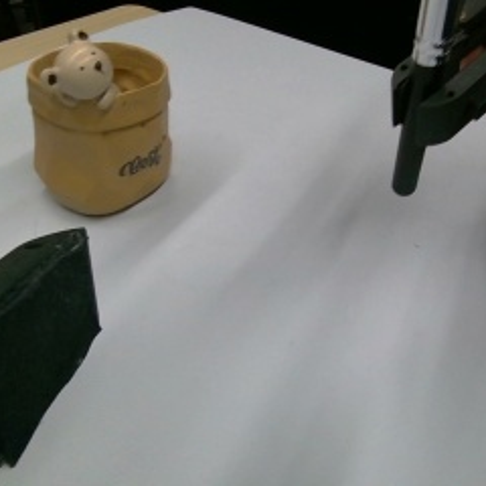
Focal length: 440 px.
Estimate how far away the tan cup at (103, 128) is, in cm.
24.3
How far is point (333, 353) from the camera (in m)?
0.224
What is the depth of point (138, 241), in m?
0.261
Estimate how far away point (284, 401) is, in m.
0.201
